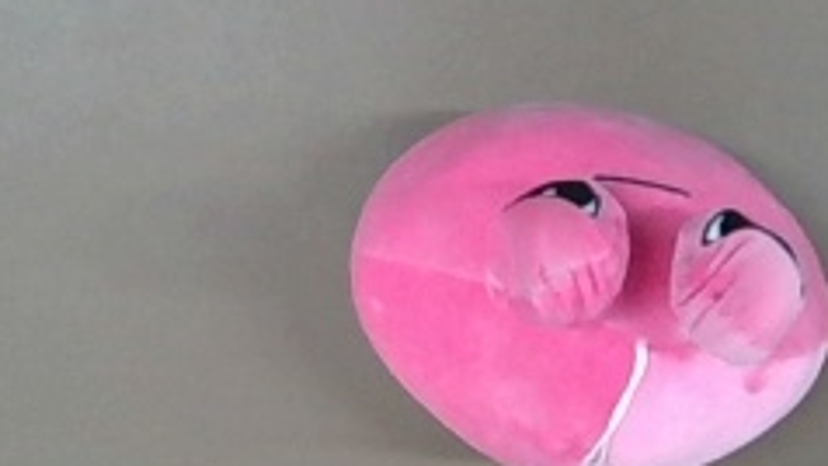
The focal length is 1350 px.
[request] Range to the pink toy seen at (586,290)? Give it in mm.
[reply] 426 mm.
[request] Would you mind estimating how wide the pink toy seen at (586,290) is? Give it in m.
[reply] 0.171 m.
